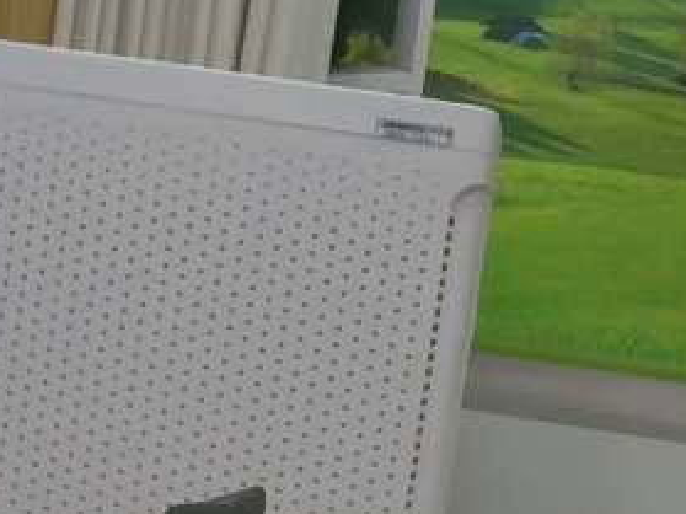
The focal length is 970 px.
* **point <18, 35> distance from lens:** 125.9 cm.
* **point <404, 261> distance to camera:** 89.5 cm.
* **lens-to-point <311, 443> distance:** 91.3 cm.
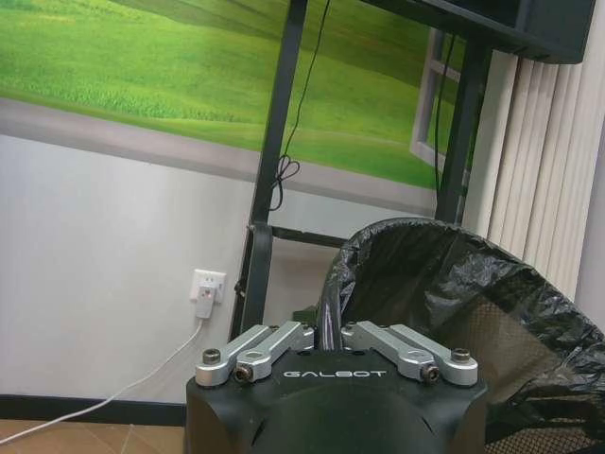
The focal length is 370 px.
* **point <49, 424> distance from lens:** 91.5 cm.
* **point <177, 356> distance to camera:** 101.3 cm.
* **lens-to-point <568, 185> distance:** 109.2 cm.
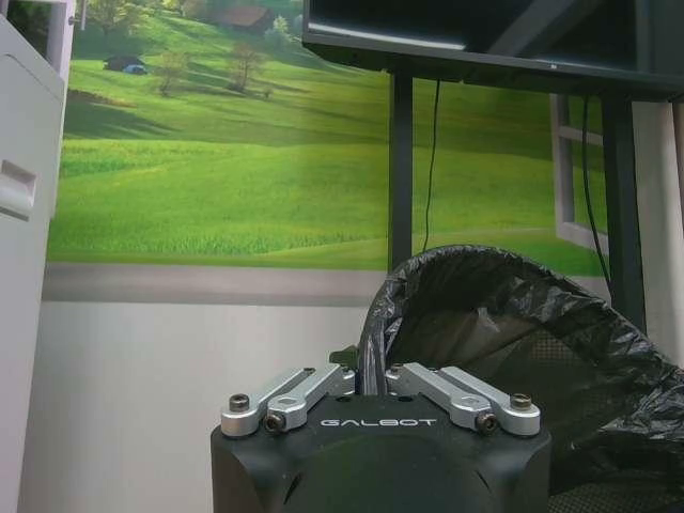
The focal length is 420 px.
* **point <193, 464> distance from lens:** 89.4 cm.
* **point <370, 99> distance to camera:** 102.9 cm.
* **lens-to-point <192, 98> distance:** 98.2 cm.
